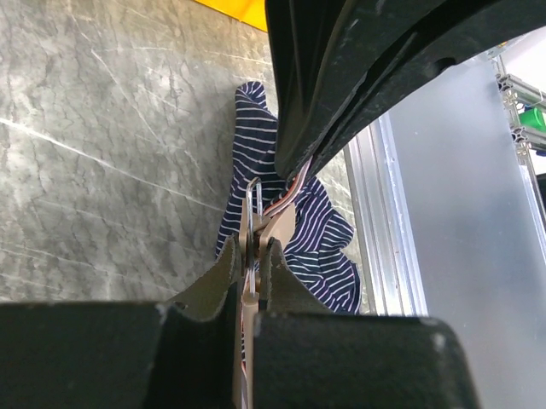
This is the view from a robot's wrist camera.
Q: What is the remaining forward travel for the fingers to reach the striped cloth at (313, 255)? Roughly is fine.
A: About 0.09 metres along the axis.
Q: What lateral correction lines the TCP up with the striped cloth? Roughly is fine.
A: Estimate: 0.05 metres right.
